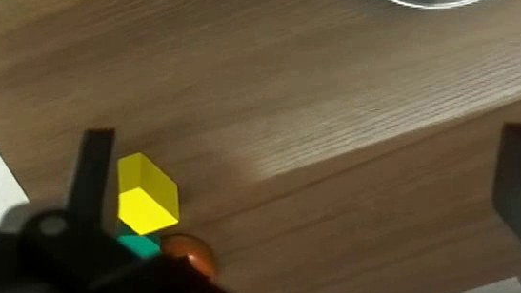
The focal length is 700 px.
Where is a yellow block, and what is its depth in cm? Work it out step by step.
Position in the image: (148, 196)
Edge pixels: (149, 159), (149, 233)
Apparent size = 233 − 159 = 74 px
Physical size ≈ 5.0 cm
Depth = focal length × physical size / apparent size = 700 × 5.0 / 74 = 47.3 cm
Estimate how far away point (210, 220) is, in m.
0.508
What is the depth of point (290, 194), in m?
0.499
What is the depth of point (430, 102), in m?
0.465
